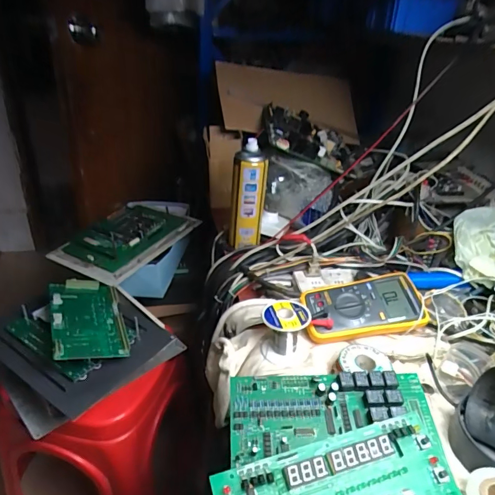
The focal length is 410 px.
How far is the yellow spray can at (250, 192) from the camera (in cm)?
79.3
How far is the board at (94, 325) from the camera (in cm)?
74.7
